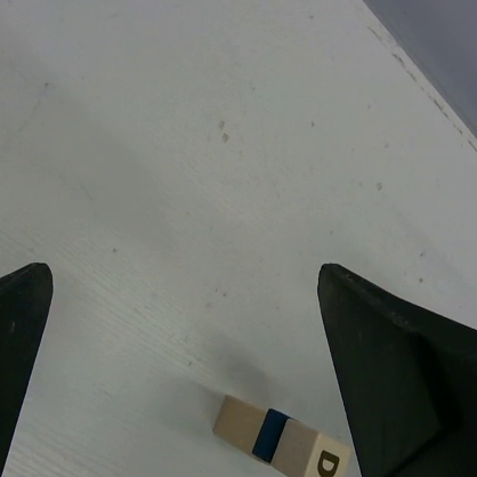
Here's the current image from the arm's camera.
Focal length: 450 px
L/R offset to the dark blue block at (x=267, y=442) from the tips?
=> 4.9 cm to the right.
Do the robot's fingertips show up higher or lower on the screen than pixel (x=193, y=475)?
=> Higher.
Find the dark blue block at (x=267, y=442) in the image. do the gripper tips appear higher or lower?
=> Higher.
